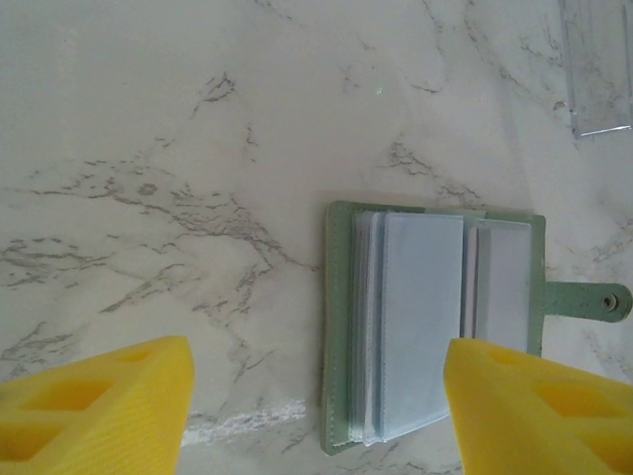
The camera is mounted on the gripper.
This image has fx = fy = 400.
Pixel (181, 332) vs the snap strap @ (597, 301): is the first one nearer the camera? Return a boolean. true
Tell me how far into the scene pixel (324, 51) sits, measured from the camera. around 16.3 cm
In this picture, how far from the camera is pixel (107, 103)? around 12.3 cm
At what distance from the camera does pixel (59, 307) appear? around 11.8 cm
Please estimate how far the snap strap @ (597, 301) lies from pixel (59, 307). around 26.6 cm
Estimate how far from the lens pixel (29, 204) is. around 11.4 cm
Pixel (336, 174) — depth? around 16.8 cm
